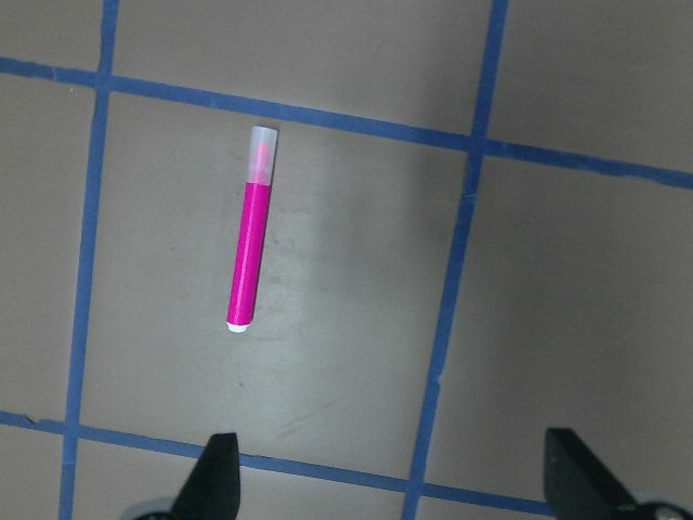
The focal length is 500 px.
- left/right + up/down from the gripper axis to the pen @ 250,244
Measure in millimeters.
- Shift 78 mm left and 50 mm up.
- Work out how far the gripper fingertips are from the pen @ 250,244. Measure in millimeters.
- I'd put it at 196 mm.
